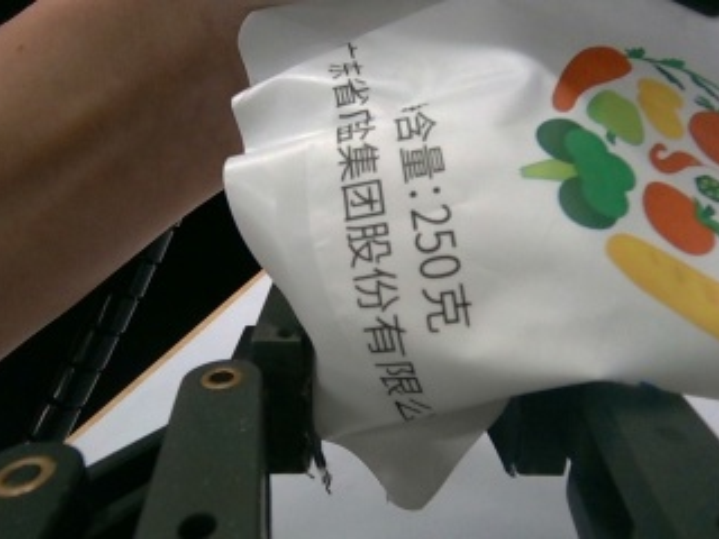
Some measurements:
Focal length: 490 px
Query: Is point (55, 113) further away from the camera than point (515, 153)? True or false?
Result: True.
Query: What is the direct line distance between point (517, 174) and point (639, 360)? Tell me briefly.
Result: Roughly 2.9 centimeters.
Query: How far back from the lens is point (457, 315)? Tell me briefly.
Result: Approximately 6.6 centimeters.
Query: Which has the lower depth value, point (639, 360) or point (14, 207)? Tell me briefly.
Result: The nearer one is point (639, 360).
